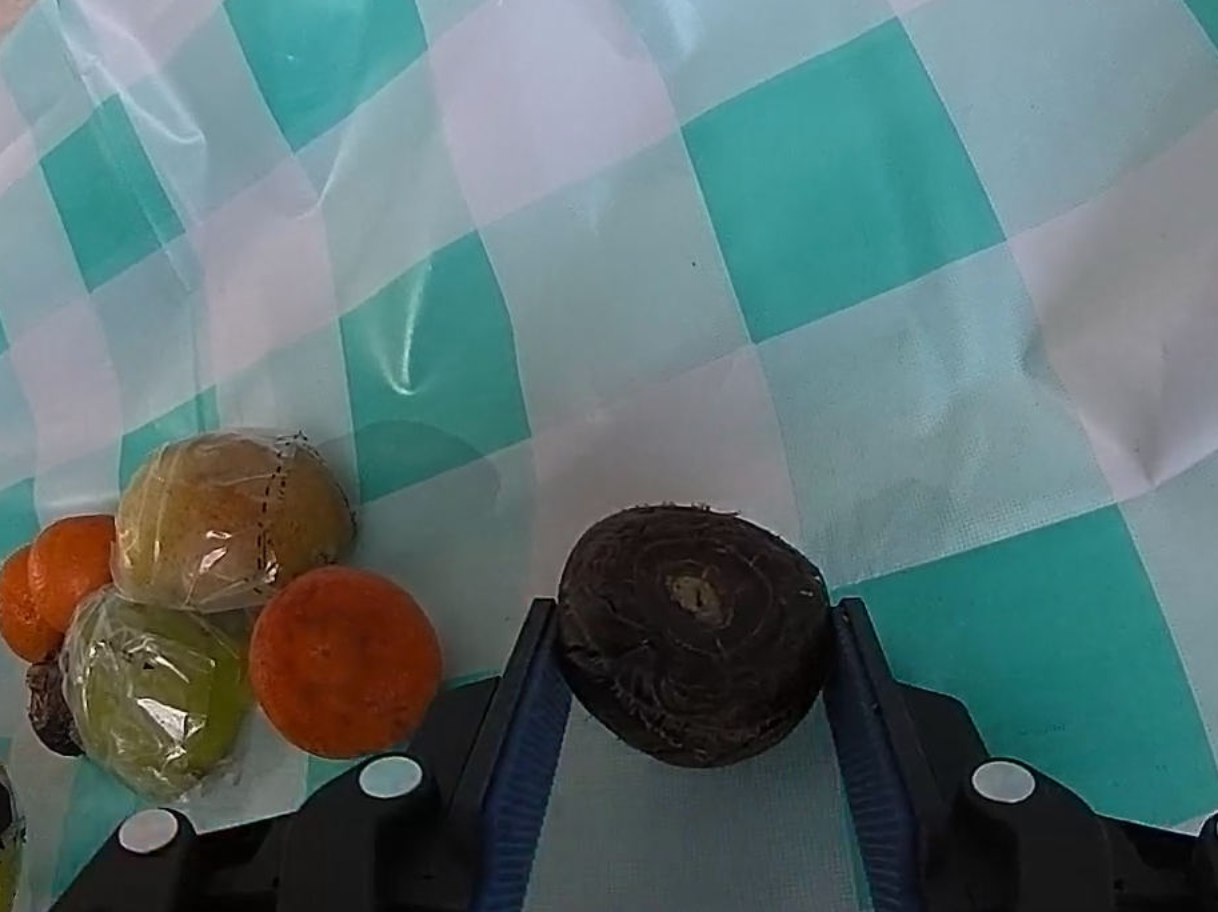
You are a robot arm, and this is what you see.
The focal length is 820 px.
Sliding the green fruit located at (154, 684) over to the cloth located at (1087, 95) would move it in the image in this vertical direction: up.
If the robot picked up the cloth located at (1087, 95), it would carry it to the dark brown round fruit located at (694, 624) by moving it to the left in the frame.
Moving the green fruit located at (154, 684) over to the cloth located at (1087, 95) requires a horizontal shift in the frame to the right.
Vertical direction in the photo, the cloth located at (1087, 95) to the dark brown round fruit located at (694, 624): down.
